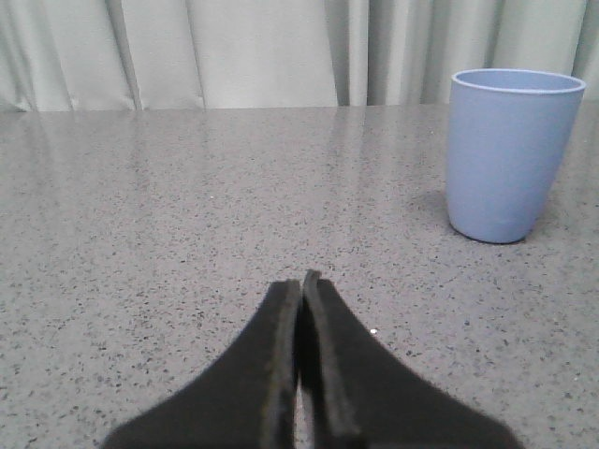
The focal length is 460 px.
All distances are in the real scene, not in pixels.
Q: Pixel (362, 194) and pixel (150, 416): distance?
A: It's about 341 mm.
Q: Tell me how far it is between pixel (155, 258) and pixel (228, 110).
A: Straight line: 393 mm.
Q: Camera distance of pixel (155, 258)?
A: Around 300 mm.
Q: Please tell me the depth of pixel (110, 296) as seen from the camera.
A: Depth: 264 mm.
